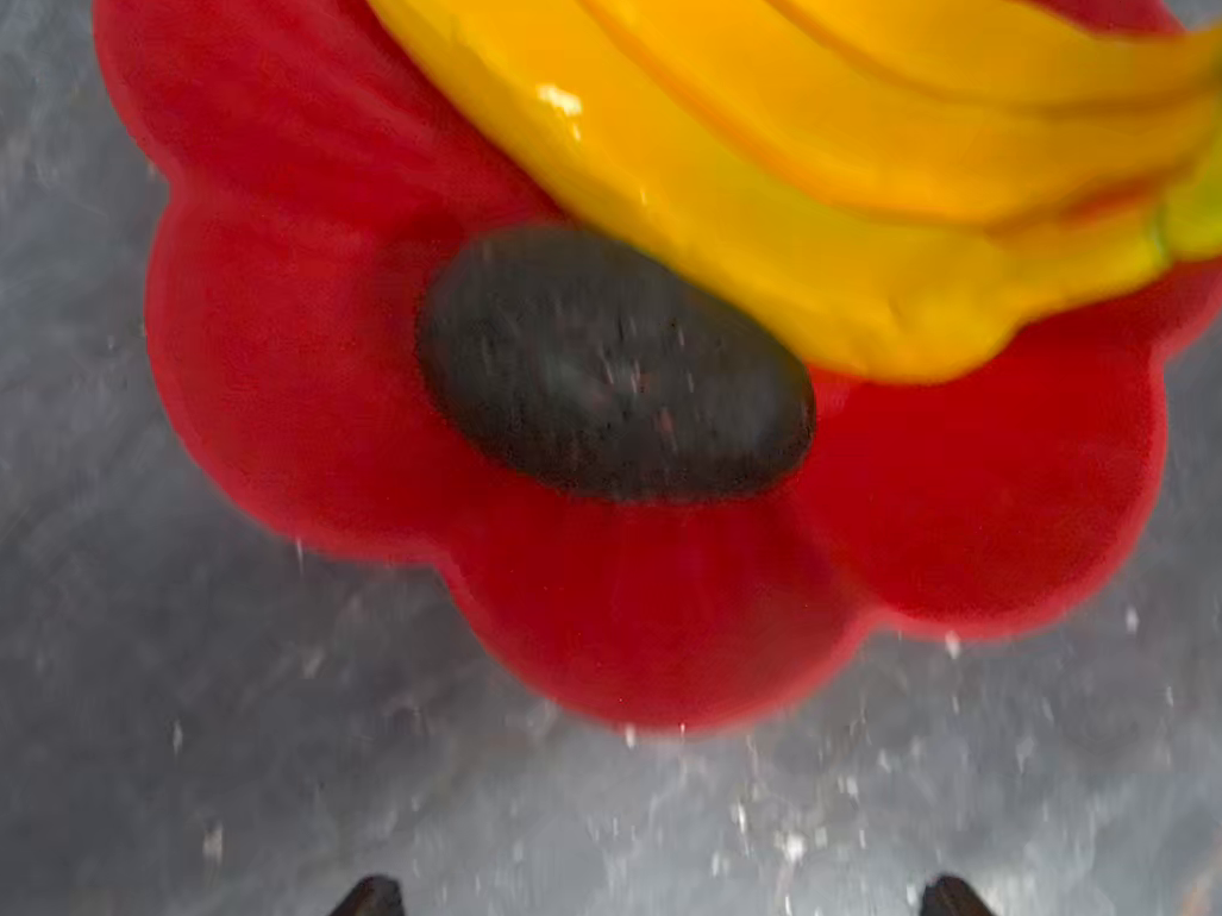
**Planning a pinch grasp on the dark avocado at pixel (x=612, y=382): how wide is it? (Unit: metres) Leave out the unit.**
0.049

**If you stretched a string from the dark avocado at pixel (x=612, y=382) straight to the red fruit bowl at pixel (x=263, y=94), how long would it be? (Unit: metres) Leave out the unit.**
0.102

**Please tell me how long the dark avocado at pixel (x=612, y=382) is. (Unit: metres) Leave out the unit.**
0.087

**Please tell me the depth of the yellow bananas at pixel (x=733, y=67) as seen from the camera. (Unit: metres) Leave out the unit.**
0.189

